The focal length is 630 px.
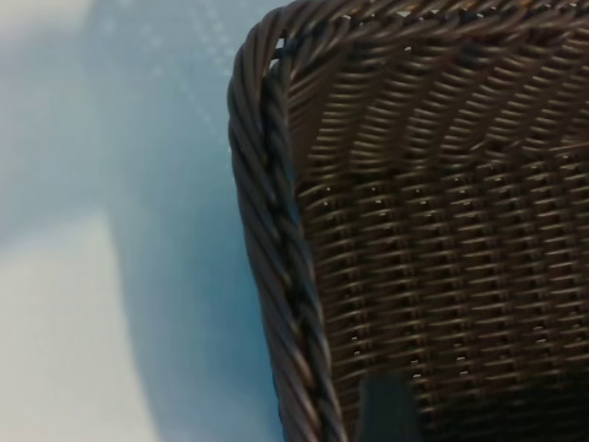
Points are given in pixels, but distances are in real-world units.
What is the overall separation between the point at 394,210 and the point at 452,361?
52 mm

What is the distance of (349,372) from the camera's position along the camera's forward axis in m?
0.196

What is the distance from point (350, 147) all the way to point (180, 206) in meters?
0.056

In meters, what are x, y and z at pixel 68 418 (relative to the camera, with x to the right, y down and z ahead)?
(-0.067, 0.058, 0.190)

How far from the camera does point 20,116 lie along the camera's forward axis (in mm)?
186

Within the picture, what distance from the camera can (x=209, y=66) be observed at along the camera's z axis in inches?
7.99

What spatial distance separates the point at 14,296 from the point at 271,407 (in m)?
0.087

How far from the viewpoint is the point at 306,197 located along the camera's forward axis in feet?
0.636

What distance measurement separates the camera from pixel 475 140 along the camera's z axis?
199mm

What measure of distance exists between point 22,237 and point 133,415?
6.3 centimetres

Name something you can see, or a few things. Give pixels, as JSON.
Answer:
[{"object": "basket", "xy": [270, 231]}]

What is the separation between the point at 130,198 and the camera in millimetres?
195

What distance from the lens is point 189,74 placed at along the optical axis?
7.92 inches

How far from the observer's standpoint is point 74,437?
0.190 metres

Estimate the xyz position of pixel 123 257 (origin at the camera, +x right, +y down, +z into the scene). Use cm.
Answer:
(-5.2, 1.1, 19.4)
